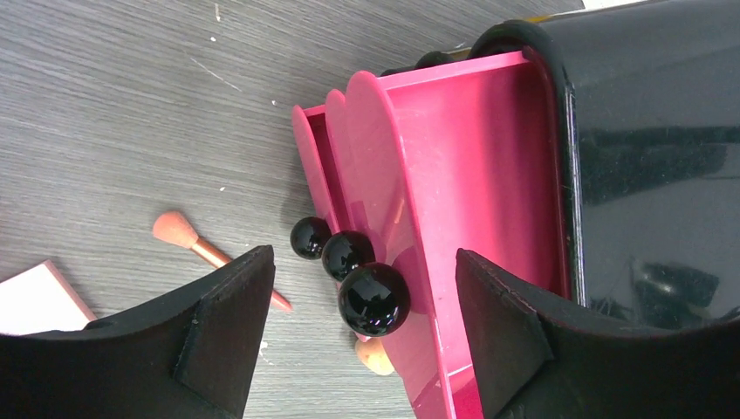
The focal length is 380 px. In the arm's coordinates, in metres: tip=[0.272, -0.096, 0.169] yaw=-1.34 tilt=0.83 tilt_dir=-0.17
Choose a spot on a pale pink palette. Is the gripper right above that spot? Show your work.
Pale pink palette: pixel (42, 305)
Where the gripper would land: (288, 211)
Offset right in the picture ≈ -0.156 m
Offset up in the picture ≈ -0.052 m
Picture right, in the arm's axes = (cos(yaw), sin(yaw)) = (cos(-1.34), sin(-1.34)) = (0.229, -0.973)
Picture up, in the arm's axes = (-sin(yaw), cos(yaw)) = (0.973, 0.229)
Move = offset right × picture right + offset up × picture up = -0.156 × (0.229, -0.973) + (-0.052) × (0.973, 0.229) = (-0.086, 0.140) m
New position = tip + move = (0.272, -0.096) + (-0.086, 0.140) = (0.186, 0.044) m
Length of the move = √((-0.086)² + 0.140²) = 0.164 m
Lined up (within 0.02 m)? 0.164 ≥ 0.02, so no
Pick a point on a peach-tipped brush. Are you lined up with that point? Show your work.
Peach-tipped brush: pixel (173, 230)
Where the gripper would land: (288, 211)
Offset right in the picture ≈ -0.080 m
Offset up in the picture ≈ -0.008 m
Picture right, in the arm's axes = (cos(yaw), sin(yaw)) = (cos(-1.34), sin(-1.34)) = (0.229, -0.973)
Picture up, in the arm's axes = (-sin(yaw), cos(yaw)) = (0.973, 0.229)
Move = offset right × picture right + offset up × picture up = -0.080 × (0.229, -0.973) + (-0.008) × (0.973, 0.229) = (-0.026, 0.076) m
New position = tip + move = (0.272, -0.096) + (-0.026, 0.076) = (0.246, -0.020) m
Length of the move = √((-0.026)² + 0.076²) = 0.080 m
Lined up (within 0.02 m)? 0.080 ≥ 0.02, so no
